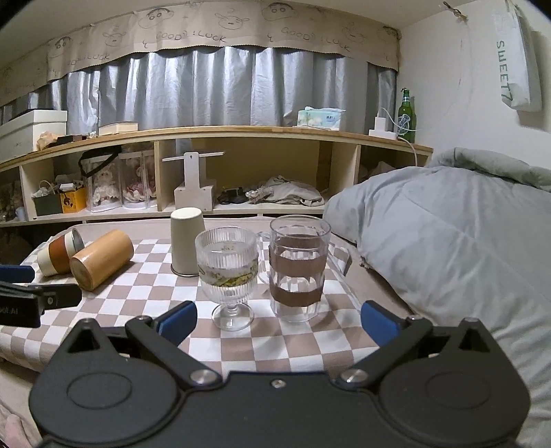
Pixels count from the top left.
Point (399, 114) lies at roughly 94.5 cm from the camera.
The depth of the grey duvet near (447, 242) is 39.8 cm.
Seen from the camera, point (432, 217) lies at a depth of 45.8 cm.
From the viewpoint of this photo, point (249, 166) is 102.7 cm away.
